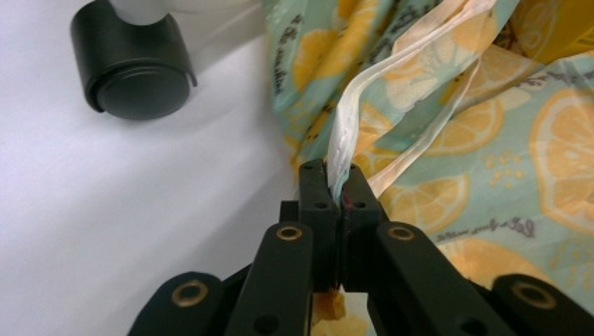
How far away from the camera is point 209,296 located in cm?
5.5

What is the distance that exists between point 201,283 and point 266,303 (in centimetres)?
1.5

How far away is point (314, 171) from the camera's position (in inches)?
4.17

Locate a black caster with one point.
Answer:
(132, 66)

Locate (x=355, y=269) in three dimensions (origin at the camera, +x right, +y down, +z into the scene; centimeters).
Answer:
(1.5, 2.7, 8.1)

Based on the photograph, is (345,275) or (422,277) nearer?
(422,277)

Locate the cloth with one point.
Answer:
(491, 126)

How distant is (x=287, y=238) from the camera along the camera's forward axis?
0.069 metres

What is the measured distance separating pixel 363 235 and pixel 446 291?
2.8cm

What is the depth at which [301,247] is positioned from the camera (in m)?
0.066

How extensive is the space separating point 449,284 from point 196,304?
0.149ft

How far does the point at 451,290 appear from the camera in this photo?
0.177 feet

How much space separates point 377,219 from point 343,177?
19 mm

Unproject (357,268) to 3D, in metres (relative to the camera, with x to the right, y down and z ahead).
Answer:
(0.016, 0.027, 0.081)

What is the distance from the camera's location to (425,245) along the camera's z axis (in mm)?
66

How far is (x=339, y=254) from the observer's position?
0.083m

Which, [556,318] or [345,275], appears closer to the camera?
[556,318]

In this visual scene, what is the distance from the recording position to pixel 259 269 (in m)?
0.060
